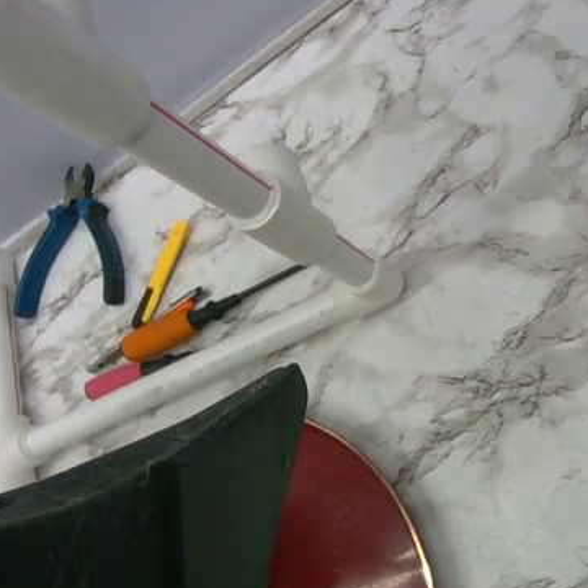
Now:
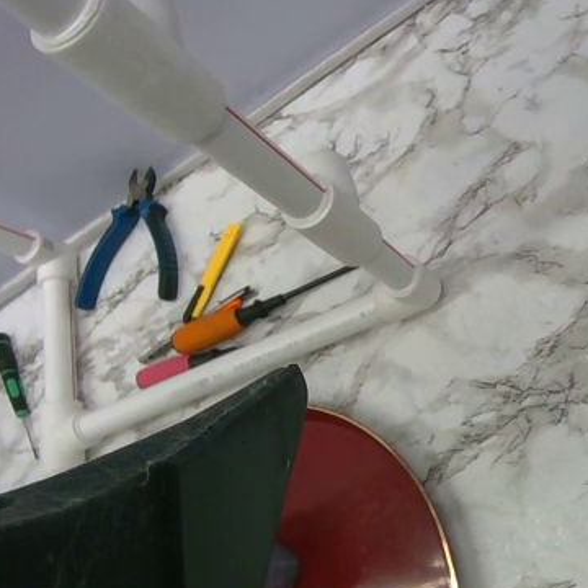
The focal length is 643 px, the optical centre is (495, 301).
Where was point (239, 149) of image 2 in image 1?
[172, 148]
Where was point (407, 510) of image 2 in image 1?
[379, 513]
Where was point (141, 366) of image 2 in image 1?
[89, 376]
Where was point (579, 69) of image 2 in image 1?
[537, 46]
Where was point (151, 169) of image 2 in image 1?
[88, 165]
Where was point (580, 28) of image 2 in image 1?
[537, 3]
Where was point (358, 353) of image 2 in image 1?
[320, 353]
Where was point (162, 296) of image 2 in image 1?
[108, 300]
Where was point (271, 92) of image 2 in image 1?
[215, 78]
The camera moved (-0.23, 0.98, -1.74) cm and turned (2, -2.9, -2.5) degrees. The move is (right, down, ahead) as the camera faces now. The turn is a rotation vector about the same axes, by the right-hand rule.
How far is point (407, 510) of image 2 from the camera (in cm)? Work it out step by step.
In image 1: (379, 513)
Lens distortion: small
Without the rotation = (379, 513) rotated by (-2, 2.9, 2.5) degrees = (402, 532)
Parallax in y = 532 - 510 = 22 px
Pixels from centre = 532 - 301 = 231 px
Depth = (focal length * move down - pixels from centre * move ahead) / parallax = (643 * 0.98 - 231 * (-1.74)) / 22 = (630.14 - (-401.94)) / 22 = 1032.08 / 22 = 46.9 cm
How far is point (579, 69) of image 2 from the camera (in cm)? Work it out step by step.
In image 1: (537, 46)
Lens distortion: small
Without the rotation = (537, 46) rotated by (-2, 2.9, 2.5) degrees = (580, 73)
Parallax in y = 73 - 69 = 4 px, too small to triangulate
Depth ~ 52.9 cm
